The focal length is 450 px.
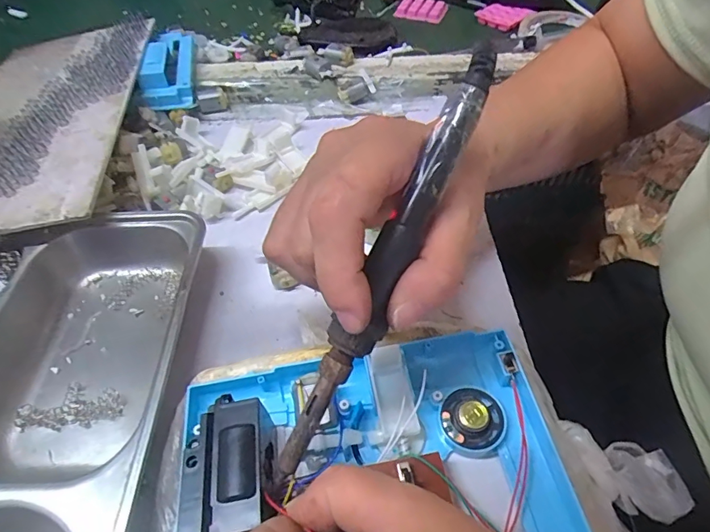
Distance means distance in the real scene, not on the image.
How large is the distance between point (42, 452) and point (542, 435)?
10.00 inches

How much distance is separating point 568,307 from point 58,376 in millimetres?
894

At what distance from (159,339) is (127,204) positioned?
118 mm

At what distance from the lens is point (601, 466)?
0.208 meters

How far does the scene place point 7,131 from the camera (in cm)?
33.3

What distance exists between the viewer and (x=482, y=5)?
1.901 feet

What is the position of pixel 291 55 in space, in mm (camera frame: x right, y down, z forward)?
(-68, -227, 488)

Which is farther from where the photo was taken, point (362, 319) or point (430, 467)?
point (430, 467)

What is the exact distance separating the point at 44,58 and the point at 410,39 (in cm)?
37.5

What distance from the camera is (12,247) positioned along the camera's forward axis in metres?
0.290

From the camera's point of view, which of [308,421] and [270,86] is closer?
[308,421]

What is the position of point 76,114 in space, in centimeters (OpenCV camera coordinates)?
(-21.7, -11.8, 35.3)

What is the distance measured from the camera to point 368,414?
0.224 metres

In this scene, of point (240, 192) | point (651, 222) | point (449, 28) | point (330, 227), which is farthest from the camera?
point (651, 222)

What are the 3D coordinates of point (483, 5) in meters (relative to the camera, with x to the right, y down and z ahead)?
(0.164, -0.333, 0.579)

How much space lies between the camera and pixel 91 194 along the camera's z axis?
0.947ft

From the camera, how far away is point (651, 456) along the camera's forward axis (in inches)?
7.60

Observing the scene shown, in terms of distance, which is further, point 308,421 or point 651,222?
point 651,222

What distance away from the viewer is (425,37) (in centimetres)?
54.4

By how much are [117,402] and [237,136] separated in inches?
9.71

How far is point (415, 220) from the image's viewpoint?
0.177m

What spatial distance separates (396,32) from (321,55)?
0.114 metres

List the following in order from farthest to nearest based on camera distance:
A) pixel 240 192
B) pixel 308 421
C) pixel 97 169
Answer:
1. pixel 240 192
2. pixel 97 169
3. pixel 308 421
